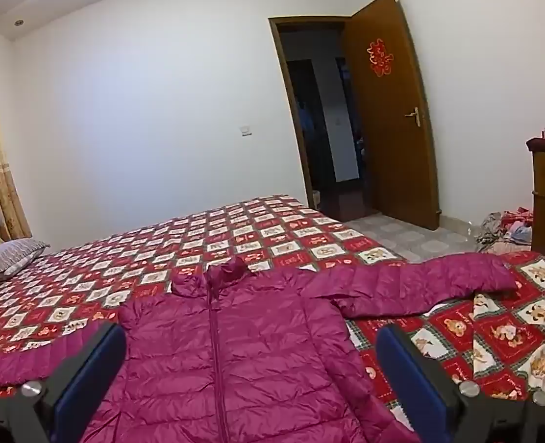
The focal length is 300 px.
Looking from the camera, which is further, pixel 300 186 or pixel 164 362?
pixel 300 186

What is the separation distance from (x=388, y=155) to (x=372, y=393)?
253.6 cm

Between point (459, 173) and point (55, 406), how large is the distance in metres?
2.284

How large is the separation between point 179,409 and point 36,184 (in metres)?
2.523

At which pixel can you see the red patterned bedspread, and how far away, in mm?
[258,233], 987 mm

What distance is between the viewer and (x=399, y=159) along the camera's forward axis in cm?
236.7

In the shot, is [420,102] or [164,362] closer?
[164,362]

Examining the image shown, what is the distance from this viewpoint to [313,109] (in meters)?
3.922

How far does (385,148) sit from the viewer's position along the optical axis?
249.8 centimetres

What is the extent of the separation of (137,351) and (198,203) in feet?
6.586

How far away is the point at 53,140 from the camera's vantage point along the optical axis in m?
1.909

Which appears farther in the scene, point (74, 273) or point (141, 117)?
point (141, 117)

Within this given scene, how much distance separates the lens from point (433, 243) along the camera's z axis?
191.9cm

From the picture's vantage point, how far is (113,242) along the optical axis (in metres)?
1.326

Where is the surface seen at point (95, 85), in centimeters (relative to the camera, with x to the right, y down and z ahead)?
(-139.1, -113.1, 193.4)

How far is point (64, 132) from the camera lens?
6.323 feet

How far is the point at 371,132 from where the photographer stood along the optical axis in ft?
8.597

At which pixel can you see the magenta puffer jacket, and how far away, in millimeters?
[238,371], 358 millimeters

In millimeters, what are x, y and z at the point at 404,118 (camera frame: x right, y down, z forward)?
(1058, -825, 2130)
